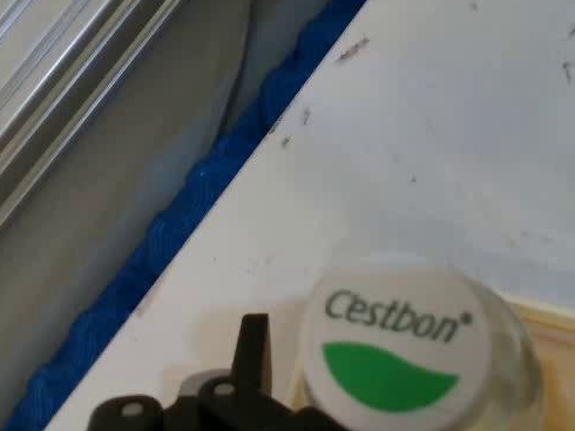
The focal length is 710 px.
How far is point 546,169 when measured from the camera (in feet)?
1.03

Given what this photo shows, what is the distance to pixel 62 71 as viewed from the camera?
0.42 metres

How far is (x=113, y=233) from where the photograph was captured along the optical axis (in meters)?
0.68

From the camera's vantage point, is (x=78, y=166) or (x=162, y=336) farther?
(x=78, y=166)

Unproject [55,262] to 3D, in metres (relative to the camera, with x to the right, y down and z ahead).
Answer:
(-0.202, 0.041, 0.625)

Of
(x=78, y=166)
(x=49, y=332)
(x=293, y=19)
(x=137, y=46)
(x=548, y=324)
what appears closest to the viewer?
(x=548, y=324)

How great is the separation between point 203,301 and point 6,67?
19.7cm

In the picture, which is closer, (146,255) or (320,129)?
(320,129)

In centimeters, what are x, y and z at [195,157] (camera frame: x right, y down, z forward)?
(-9.5, -6.0, 73.3)

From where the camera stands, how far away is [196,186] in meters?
0.71

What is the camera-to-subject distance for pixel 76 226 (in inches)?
24.50

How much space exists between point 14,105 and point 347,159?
20.2 centimetres

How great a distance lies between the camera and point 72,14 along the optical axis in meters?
0.42

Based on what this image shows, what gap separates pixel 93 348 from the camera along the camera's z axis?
652 millimetres

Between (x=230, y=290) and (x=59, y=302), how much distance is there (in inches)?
14.89

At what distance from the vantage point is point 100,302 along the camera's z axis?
0.69 m

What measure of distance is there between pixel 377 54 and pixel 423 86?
0.03 meters

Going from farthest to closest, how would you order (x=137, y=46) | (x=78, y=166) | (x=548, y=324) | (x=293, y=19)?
(x=293, y=19)
(x=78, y=166)
(x=137, y=46)
(x=548, y=324)

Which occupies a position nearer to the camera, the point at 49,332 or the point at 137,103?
the point at 137,103

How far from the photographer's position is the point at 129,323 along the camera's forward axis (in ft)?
1.13

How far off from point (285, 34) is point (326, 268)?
46.8 centimetres

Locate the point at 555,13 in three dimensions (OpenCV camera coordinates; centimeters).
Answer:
(12.5, -9.4, 33.1)

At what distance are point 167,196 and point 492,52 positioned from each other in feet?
1.48
